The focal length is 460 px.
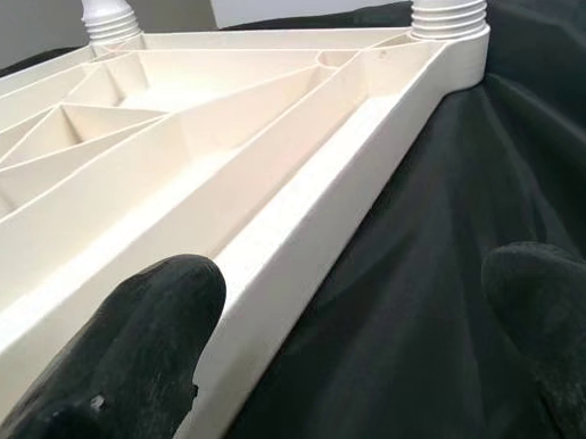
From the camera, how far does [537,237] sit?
0.164m

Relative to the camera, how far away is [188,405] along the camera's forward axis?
80 millimetres

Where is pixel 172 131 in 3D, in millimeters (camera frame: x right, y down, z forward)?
(-63, -46, 244)

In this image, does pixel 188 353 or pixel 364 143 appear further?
pixel 364 143

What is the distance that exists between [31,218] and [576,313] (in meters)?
0.184

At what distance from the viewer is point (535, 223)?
171 mm

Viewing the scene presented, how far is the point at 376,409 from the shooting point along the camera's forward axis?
0.121 m

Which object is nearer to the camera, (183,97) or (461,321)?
(461,321)

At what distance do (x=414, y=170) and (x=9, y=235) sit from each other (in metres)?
0.168

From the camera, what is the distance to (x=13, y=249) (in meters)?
0.176

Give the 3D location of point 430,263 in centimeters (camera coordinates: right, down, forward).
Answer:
(5.0, 1.6, 16.3)

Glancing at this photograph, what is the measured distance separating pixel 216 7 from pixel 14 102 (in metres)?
0.314

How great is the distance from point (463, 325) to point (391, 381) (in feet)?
0.098

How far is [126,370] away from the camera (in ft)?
0.209

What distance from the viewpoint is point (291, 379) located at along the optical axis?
134 millimetres

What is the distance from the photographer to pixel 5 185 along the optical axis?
21.4 centimetres

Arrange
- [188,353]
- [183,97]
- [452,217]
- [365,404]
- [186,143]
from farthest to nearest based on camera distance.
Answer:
[183,97] → [186,143] → [452,217] → [365,404] → [188,353]

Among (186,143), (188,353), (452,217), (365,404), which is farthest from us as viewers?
(186,143)

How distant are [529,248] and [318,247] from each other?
8.2 centimetres

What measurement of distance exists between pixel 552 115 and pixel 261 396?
0.191 meters

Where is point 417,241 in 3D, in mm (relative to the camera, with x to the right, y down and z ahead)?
(47, 8, 173)

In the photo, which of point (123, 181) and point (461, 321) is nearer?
point (461, 321)

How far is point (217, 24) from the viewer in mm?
576
